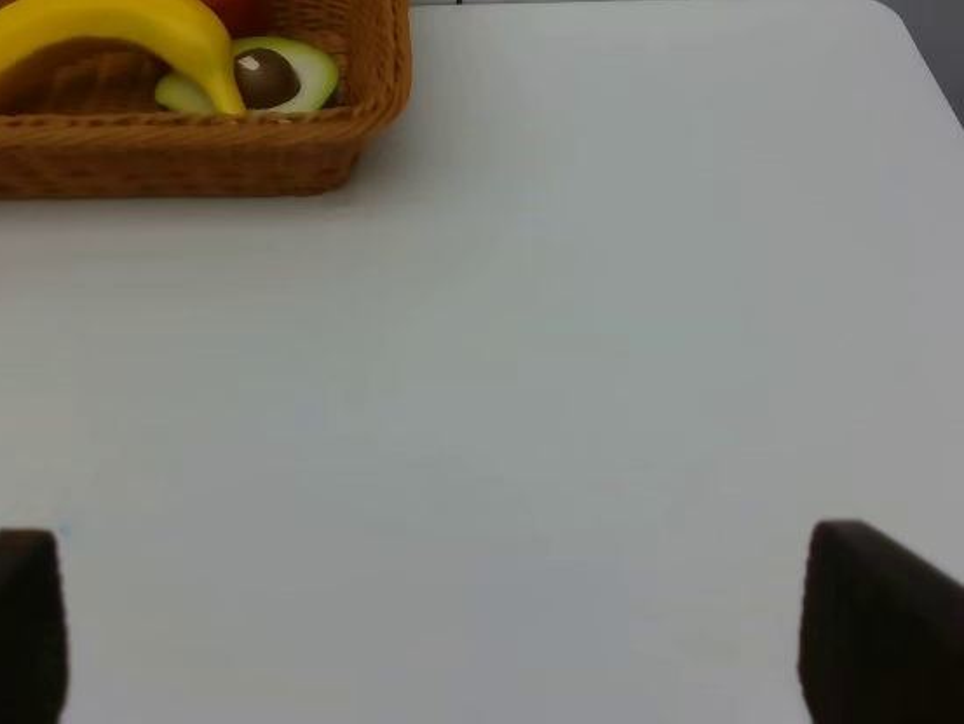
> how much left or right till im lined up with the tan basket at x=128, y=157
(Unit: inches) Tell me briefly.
5.0 inches left to line up with the tan basket at x=128, y=157.
